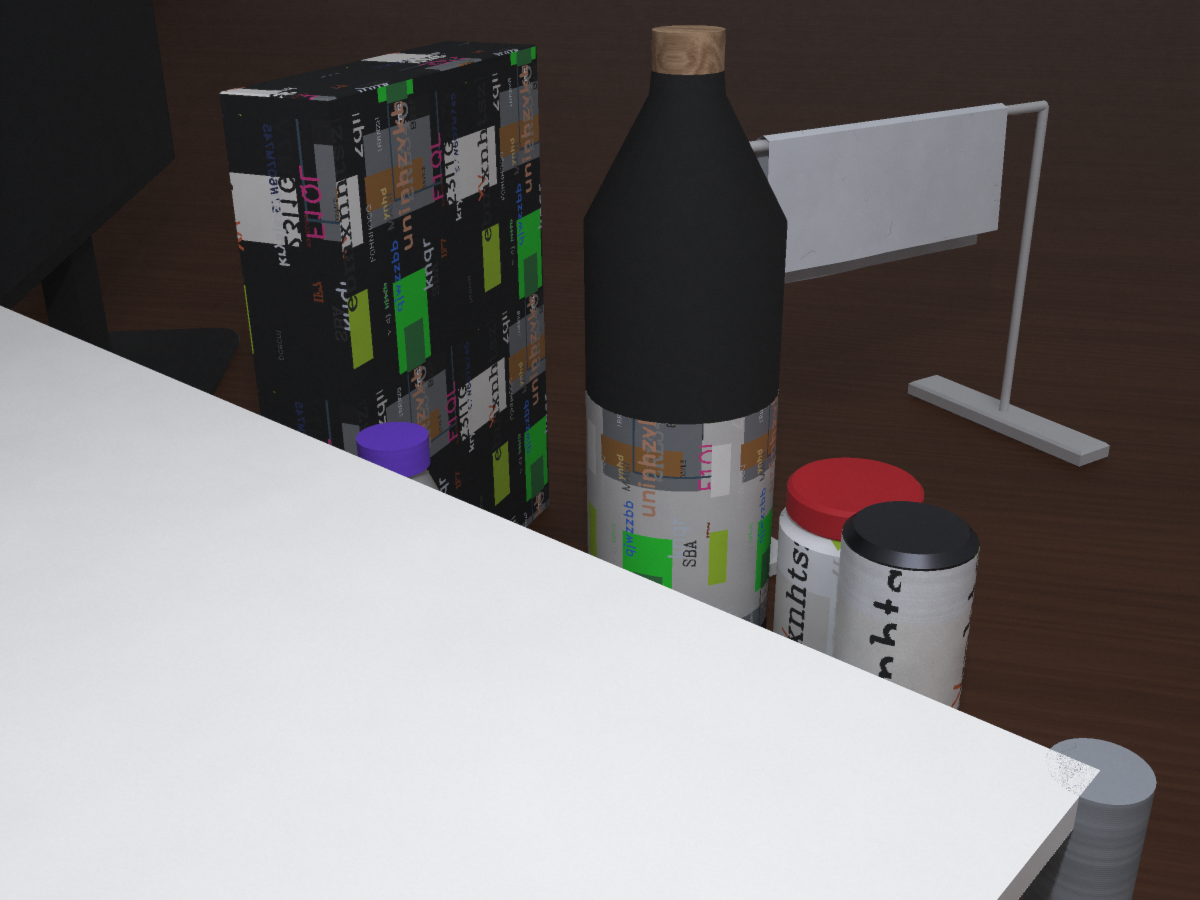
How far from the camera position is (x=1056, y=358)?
1.05 meters

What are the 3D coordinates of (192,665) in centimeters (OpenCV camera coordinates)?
(-8.0, 4.2, 24.8)

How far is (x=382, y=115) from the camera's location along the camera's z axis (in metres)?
0.57

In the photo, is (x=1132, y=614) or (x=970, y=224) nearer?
(x=1132, y=614)

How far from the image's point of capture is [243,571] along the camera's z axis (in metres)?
0.28

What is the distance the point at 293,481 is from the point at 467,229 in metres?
0.36

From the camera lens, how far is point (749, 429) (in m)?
0.55

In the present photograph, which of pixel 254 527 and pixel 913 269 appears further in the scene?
pixel 913 269

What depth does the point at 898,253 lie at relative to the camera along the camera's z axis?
81.8 cm

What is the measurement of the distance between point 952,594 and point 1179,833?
0.16 m

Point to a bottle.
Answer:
(685, 339)

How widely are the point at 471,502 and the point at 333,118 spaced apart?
0.25 meters

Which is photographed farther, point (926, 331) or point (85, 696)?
point (926, 331)

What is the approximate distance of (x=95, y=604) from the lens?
0.883 ft

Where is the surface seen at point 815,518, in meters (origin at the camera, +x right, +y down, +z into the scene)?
(0.093, 0.030, 0.548)

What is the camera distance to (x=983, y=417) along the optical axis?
91.9 cm

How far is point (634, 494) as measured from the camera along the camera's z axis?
0.56m

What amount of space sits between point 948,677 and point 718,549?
0.383 feet
